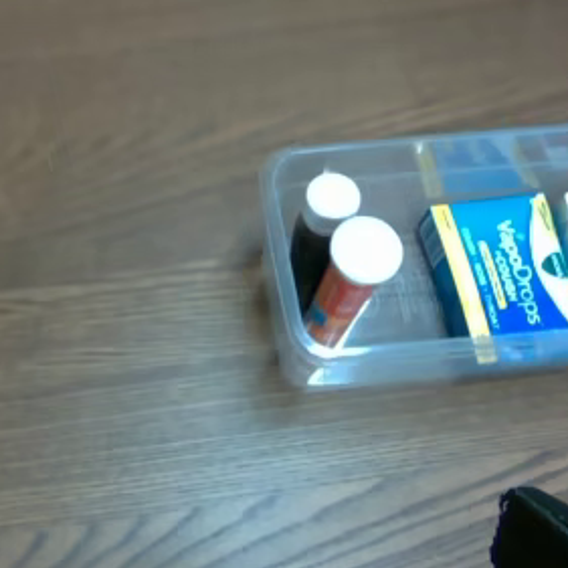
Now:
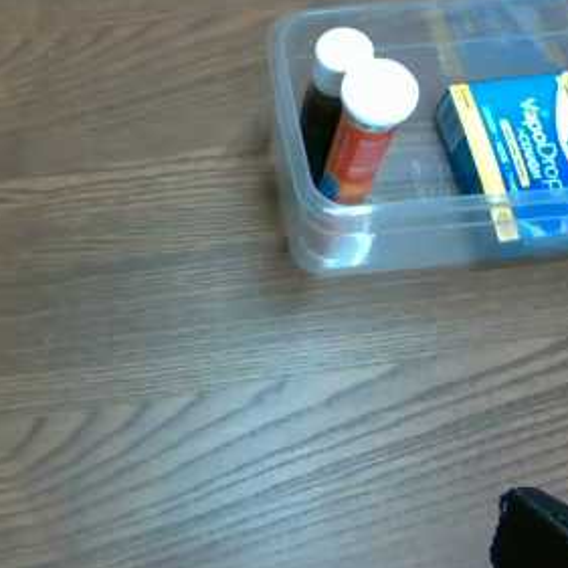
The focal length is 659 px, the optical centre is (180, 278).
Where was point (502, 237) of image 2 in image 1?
[481, 360]
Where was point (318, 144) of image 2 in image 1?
[307, 270]
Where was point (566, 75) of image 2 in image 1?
[540, 197]
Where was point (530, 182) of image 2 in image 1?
[507, 305]
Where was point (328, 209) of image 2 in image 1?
[316, 352]
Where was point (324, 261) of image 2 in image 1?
[311, 379]
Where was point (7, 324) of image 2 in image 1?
[8, 437]
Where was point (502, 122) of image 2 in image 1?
[480, 244]
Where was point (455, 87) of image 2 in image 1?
[437, 208]
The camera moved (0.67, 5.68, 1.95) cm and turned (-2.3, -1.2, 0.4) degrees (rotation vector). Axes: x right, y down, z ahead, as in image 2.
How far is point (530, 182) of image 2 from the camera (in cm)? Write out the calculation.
In image 1: (507, 305)
Lens distortion: small
With the camera's turn undone = (507, 305) rotated by (2.3, 1.2, -0.4) degrees = (524, 276)
Disparity in y = 276 - 182 = 94 px
Pixels from centre = 276 - 278 = -2 px
Depth = (focal length × move down - pixels from centre × move ahead) / disparity = (659 × 5.68 - (-2) × 1.95) / 94 = (3743.12 - (-3.9)) / 94 = 3747.02 / 94 = 39.9 cm
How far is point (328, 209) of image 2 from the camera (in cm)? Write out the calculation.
In image 1: (316, 352)
Lens distortion: small
With the camera's turn undone = (316, 352) rotated by (2.3, 1.2, -0.4) degrees = (330, 325)
Disparity in y = 325 - 209 = 116 px
Pixels from centre = 325 - 278 = 47 px
Depth = (focal length × move down - pixels from centre × move ahead) / disparity = (659 × 5.68 - 47 × 1.95) / 116 = (3743.12 - 91.65) / 116 = 3651.47 / 116 = 31.5 cm
